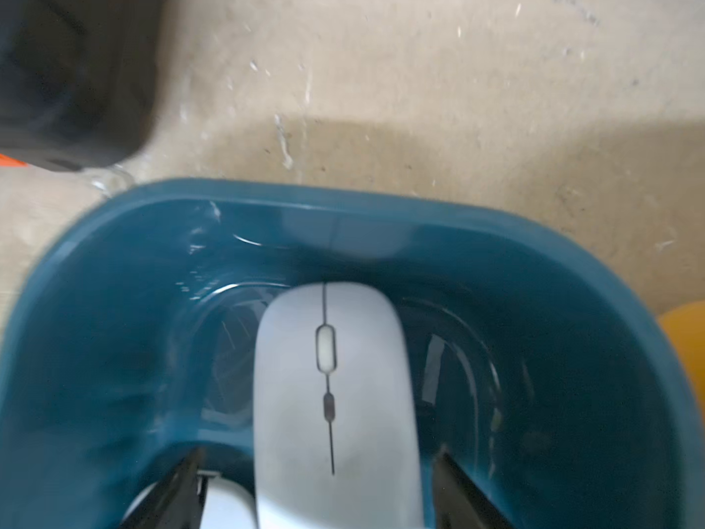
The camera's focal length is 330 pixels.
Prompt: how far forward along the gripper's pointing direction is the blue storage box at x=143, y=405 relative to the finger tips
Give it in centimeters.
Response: 3.8 cm

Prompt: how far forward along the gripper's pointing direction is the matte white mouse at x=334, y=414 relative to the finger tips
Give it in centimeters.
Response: 1.4 cm

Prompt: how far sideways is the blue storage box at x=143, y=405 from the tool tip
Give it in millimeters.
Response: 69 mm to the left

